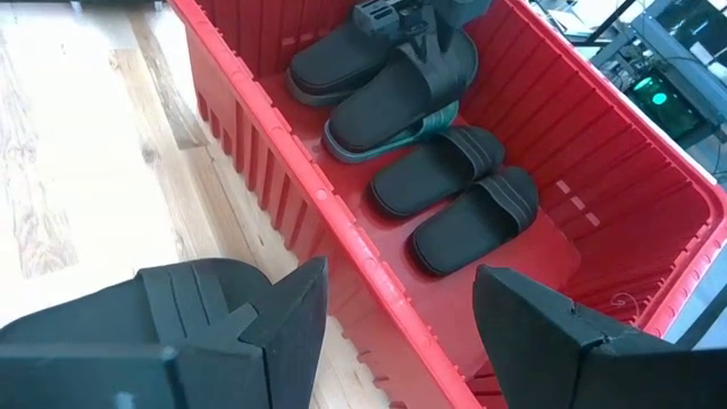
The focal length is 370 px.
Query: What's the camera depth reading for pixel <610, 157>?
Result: Approx. 495 mm.
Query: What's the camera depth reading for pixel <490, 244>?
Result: Approx. 520 mm.
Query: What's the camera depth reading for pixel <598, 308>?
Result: Approx. 397 mm.
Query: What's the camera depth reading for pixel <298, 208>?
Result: Approx. 367 mm.
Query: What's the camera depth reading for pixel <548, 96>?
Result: Approx. 526 mm.
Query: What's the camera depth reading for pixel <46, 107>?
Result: Approx. 446 mm.
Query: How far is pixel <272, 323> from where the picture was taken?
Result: Approx. 65 mm.
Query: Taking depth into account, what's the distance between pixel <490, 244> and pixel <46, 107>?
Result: Approx. 599 mm.
